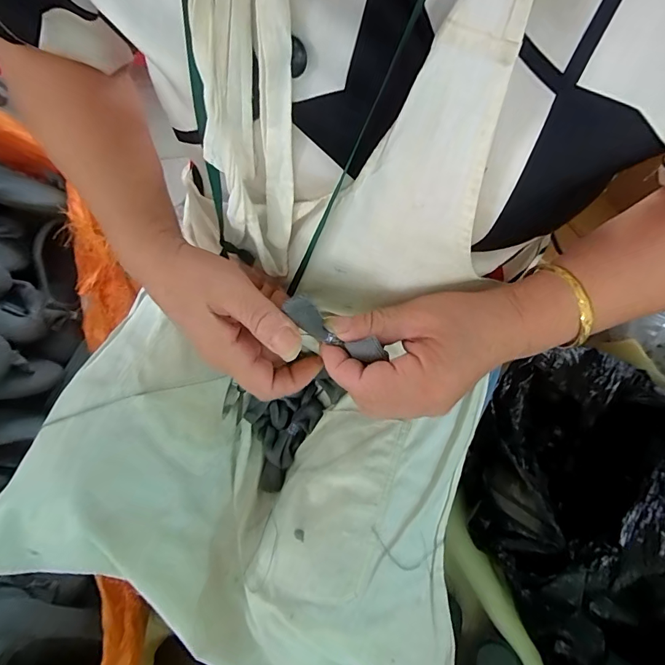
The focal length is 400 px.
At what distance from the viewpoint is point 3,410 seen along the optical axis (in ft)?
1.848

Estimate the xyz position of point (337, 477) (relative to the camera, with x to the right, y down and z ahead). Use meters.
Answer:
(0.004, 0.122, 0.338)

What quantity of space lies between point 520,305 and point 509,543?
0.390 metres

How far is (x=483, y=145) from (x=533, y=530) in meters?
0.482

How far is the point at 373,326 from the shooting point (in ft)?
0.826

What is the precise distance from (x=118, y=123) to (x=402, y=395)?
0.267 m

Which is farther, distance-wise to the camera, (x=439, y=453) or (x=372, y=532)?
(x=439, y=453)

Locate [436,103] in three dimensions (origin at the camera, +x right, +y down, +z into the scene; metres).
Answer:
(0.041, -0.090, 0.159)

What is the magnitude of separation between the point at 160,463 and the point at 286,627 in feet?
0.512

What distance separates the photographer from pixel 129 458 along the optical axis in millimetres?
314

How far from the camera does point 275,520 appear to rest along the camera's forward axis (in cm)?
34.4

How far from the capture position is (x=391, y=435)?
346mm

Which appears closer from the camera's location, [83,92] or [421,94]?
[421,94]

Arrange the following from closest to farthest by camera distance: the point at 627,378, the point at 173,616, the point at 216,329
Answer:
the point at 216,329
the point at 173,616
the point at 627,378

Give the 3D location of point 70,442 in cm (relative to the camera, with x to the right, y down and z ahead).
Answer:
(-20.3, 8.6, 31.3)

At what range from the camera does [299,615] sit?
28.9 cm

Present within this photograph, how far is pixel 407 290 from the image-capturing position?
264 mm

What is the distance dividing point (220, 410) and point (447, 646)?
0.868 ft

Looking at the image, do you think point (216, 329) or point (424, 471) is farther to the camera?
point (424, 471)

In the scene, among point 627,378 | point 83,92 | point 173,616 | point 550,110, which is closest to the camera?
point 550,110

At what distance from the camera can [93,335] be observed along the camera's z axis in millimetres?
540

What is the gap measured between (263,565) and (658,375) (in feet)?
2.341

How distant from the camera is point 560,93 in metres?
0.155
